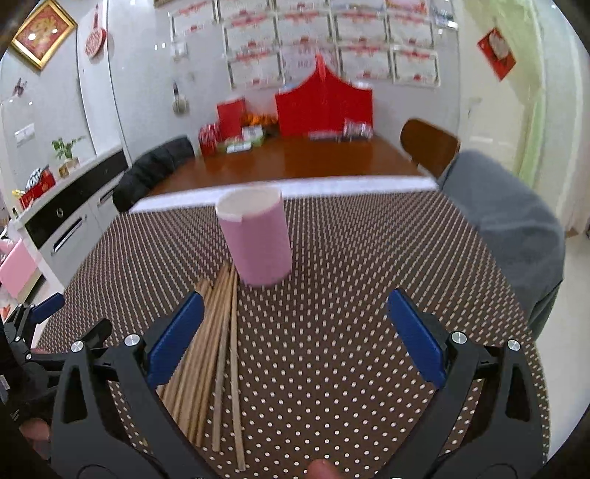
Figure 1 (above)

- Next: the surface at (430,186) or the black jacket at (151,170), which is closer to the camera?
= surface at (430,186)
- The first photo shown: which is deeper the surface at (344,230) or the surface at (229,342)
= surface at (344,230)
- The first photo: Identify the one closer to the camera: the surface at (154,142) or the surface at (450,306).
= surface at (450,306)
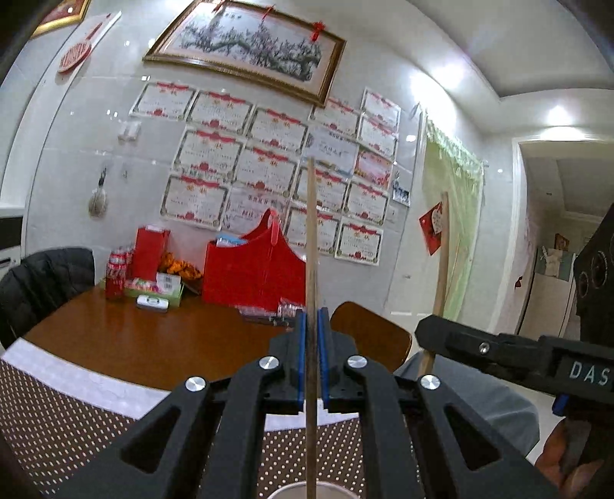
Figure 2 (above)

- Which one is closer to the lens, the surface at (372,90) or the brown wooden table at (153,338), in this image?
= brown wooden table at (153,338)
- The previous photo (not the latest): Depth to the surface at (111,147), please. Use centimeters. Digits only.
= 103.1
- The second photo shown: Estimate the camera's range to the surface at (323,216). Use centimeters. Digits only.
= 109.5
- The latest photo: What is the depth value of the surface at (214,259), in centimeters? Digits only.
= 75.1
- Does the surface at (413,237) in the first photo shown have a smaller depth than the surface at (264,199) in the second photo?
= Yes.
